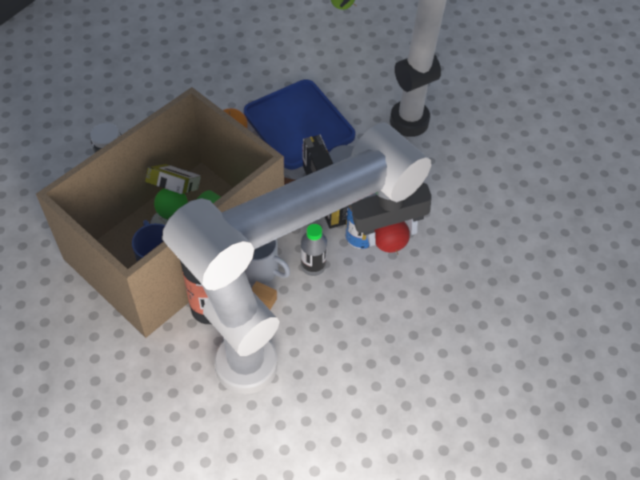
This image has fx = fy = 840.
* **the ball near 169,202–the box near 173,178 distance:** 0.05 m
* **3D distance between the tray near 298,121 and the bottle near 314,250:** 0.43 m
* **point 566,432 observed depth:** 1.53 m
* **farther from viewpoint the bottle near 314,250 vs point 35,25:** point 35,25
